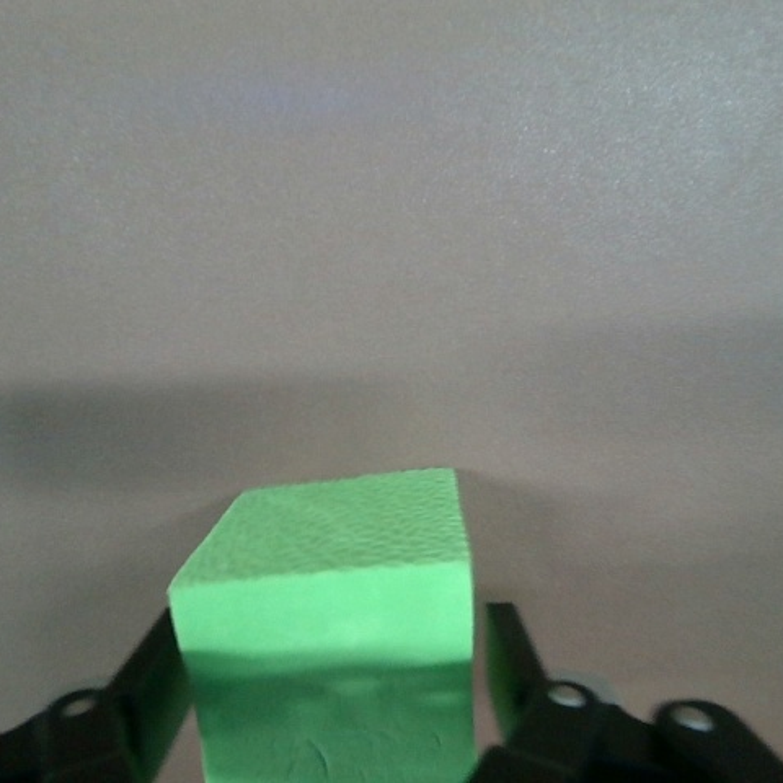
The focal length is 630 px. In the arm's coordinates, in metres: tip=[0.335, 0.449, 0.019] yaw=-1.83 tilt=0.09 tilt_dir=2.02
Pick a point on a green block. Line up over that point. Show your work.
Green block: pixel (328, 628)
Where the gripper would land: (342, 623)
Offset right in the image ~ 0.003 m
Offset up in the image ~ 0.023 m
Image right, in the arm's axes = (cos(yaw), sin(yaw)) = (cos(-1.83), sin(-1.83)) = (-0.256, -0.967)
Image up, in the arm's axes = (-sin(yaw), cos(yaw)) = (0.967, -0.256)
Move = offset right * image right + offset up * image up = 0.003 * (-0.256, -0.967) + 0.023 * (0.967, -0.256) = (0.021, -0.009) m
New position = tip + move = (0.335, 0.449) + (0.021, -0.009) = (0.356, 0.440) m
Length of the move = sqrt(0.021**2 + (-0.009)**2) = 0.023 m
Lined up before the move (within 0.02 m)? 0.023 >= 0.02, so no
